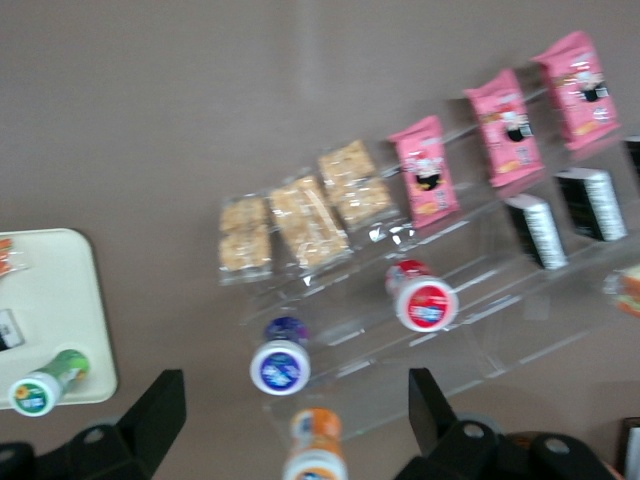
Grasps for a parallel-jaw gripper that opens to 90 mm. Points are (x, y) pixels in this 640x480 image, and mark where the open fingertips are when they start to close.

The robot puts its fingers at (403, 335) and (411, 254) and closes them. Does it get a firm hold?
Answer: Yes

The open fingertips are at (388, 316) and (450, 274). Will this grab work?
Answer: Yes

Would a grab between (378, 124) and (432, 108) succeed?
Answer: No

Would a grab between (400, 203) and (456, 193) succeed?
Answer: Yes

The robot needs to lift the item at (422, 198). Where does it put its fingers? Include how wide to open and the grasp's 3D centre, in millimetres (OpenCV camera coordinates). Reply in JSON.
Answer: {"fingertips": [[394, 182], [447, 165]], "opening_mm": 69, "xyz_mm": [120, -83, 481]}

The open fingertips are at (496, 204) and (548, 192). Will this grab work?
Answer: Yes

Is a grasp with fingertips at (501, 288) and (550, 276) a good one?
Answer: No

